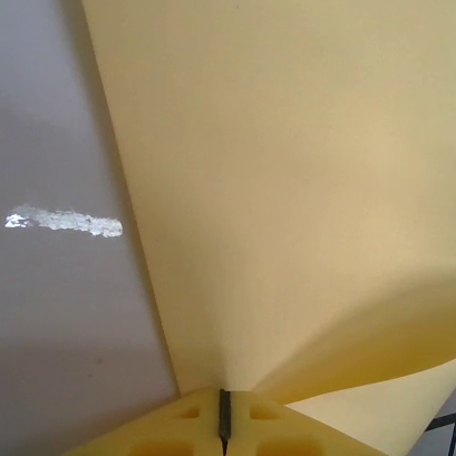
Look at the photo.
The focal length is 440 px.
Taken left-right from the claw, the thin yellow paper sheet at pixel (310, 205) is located nineteen millimetres right.
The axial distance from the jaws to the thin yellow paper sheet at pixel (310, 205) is twenty-seven millimetres.
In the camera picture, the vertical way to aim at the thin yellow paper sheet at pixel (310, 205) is up.
